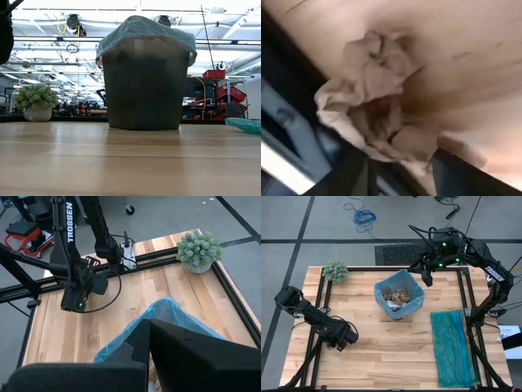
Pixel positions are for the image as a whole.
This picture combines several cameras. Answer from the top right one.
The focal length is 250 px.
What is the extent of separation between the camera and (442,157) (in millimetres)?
93

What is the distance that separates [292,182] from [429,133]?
22.1 centimetres

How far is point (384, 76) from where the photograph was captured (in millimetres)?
92

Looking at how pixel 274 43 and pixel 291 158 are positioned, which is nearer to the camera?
pixel 274 43

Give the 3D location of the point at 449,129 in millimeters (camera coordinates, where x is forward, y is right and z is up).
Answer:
(125, 28, -15)

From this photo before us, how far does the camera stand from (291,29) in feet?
0.366

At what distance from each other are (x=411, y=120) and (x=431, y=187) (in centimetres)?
7.5

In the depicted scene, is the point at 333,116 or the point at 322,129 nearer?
the point at 333,116

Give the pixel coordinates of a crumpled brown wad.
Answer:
[376, 98]

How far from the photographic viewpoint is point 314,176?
13.4 centimetres

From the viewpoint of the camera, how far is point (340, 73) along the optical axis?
121 mm

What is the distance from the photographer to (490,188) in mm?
69

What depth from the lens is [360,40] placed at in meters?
0.096

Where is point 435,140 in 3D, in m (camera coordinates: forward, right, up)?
(0.117, 0.020, -0.020)

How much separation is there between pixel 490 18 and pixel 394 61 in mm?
34

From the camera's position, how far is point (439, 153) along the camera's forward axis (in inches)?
3.88

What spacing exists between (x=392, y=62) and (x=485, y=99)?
4.2 centimetres

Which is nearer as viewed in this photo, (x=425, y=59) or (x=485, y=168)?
(x=425, y=59)
